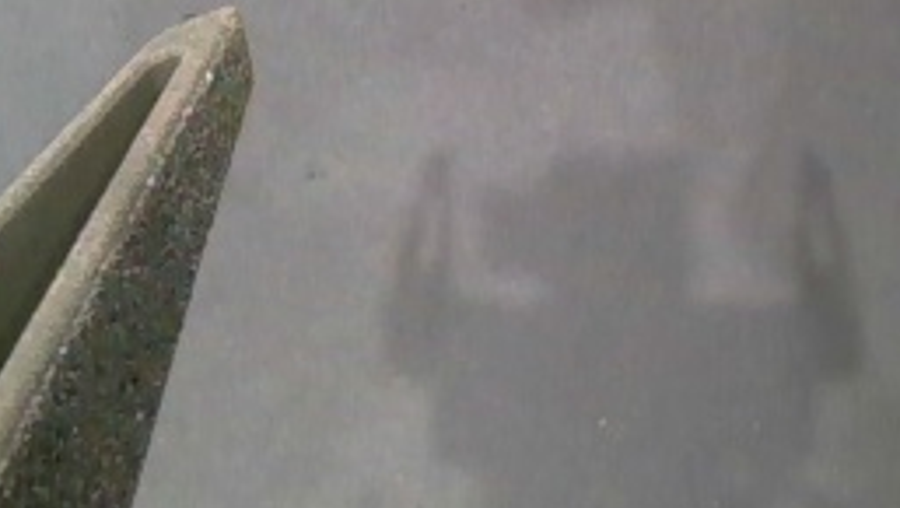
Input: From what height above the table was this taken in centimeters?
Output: ~32.6cm
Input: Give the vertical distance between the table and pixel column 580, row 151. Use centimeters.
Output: ~0.0cm
